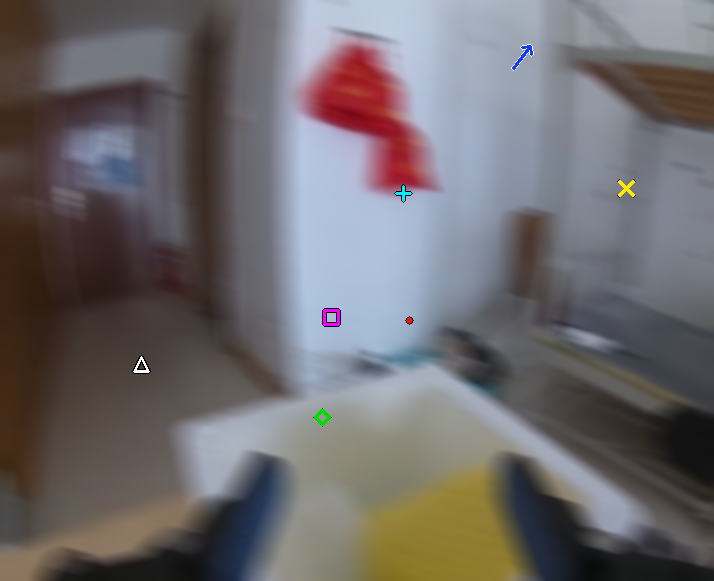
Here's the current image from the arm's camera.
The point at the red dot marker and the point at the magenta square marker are 0.43 meters apart.
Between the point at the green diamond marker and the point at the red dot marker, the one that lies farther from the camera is the point at the red dot marker.
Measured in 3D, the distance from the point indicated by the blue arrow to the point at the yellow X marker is 0.96 meters.
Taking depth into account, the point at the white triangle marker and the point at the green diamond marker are 2.35 meters apart.
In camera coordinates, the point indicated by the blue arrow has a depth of 1.83 meters.
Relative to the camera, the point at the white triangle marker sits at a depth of 2.16 meters.
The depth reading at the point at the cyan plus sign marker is 1.65 meters.
